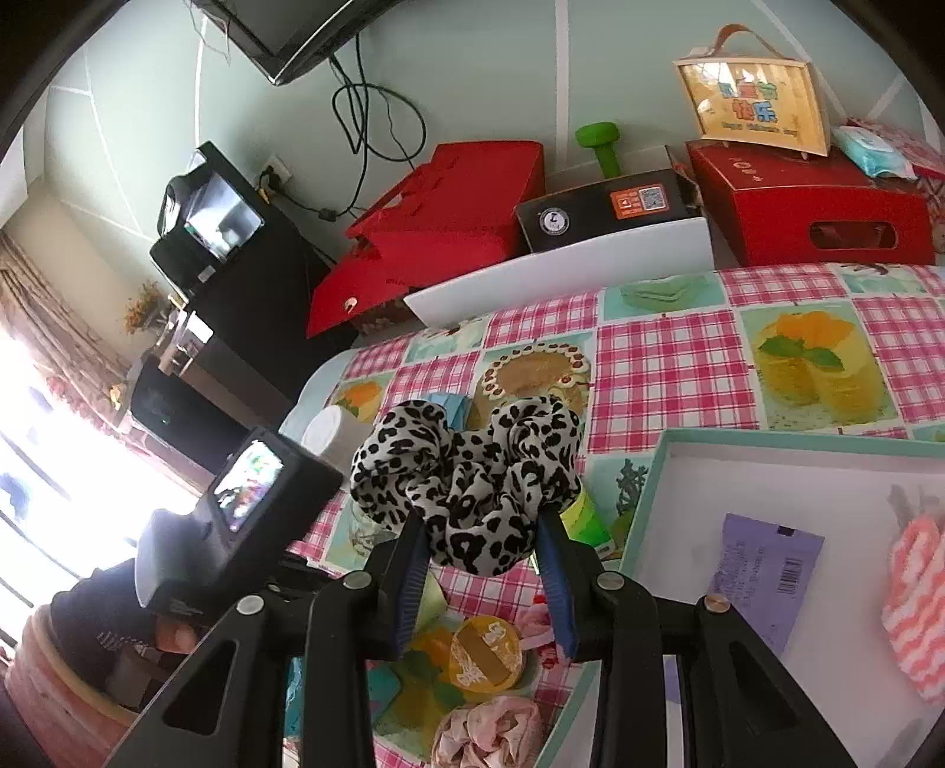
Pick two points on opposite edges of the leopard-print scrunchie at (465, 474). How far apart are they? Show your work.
True size ≈ 8.3 cm
Opposite edges: (349, 491), (581, 484)
Size in the image = √((581 − 349)² + (491 − 484)²) = 232 px
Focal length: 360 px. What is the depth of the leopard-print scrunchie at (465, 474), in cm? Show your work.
Depth = focal length × true size / size in the image = 360 × 8.3 / 232 = 12.9 cm
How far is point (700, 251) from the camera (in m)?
0.293
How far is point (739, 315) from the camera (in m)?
0.228
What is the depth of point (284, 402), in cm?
73.3
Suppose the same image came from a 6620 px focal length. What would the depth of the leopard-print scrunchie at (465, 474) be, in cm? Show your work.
Depth = focal length × true size / size in the image = 6620 × 8.3 / 232 = 236.8 cm
